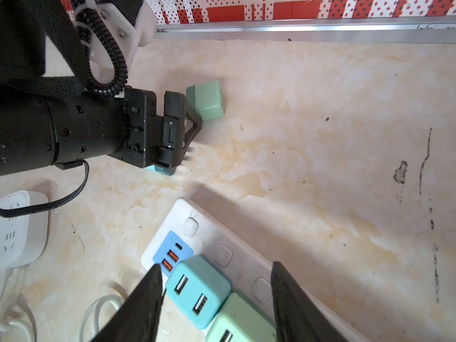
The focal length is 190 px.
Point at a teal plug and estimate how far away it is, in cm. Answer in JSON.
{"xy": [197, 289], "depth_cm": 13.3}
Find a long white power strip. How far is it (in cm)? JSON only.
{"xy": [213, 241], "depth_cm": 18.6}
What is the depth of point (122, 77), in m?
0.150
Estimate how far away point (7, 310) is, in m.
0.267
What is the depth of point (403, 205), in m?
0.176
